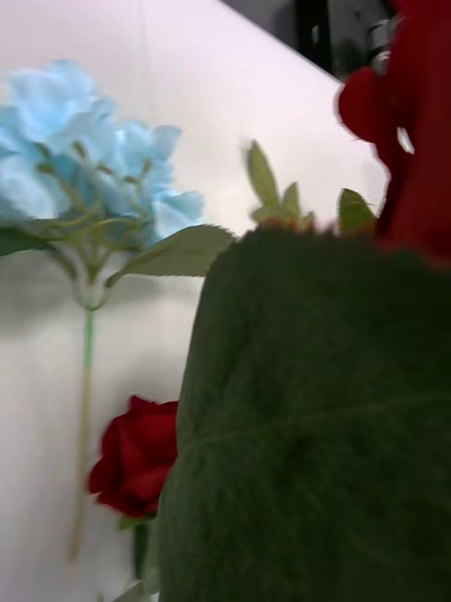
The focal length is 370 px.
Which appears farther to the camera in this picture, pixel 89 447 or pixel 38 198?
pixel 89 447

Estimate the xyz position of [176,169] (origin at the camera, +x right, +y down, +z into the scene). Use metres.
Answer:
(-0.041, -0.115, 0.321)

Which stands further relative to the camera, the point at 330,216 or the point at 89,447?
the point at 330,216

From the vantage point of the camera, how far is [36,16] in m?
0.245

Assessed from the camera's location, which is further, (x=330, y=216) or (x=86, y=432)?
(x=330, y=216)

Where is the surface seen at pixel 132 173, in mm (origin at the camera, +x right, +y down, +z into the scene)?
(-55, -77, 222)

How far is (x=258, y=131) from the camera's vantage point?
40.9 cm

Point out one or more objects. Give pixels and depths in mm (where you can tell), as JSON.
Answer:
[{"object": "white table", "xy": [188, 122], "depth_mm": 335}, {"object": "big dark green leaf", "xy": [310, 423]}, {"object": "red rose", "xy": [137, 456], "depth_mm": 224}, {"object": "blue flower", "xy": [92, 154], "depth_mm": 186}]

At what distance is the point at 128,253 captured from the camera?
0.275m

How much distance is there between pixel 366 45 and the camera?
205.1 cm

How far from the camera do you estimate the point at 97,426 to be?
25.3 cm

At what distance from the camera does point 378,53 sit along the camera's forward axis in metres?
1.983

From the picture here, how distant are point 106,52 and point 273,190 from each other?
0.209m

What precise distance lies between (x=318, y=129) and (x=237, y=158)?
19.7 cm

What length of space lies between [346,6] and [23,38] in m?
2.433

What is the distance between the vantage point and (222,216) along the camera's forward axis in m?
0.357

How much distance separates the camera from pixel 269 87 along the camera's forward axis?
0.431 metres

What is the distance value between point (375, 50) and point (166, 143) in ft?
7.672
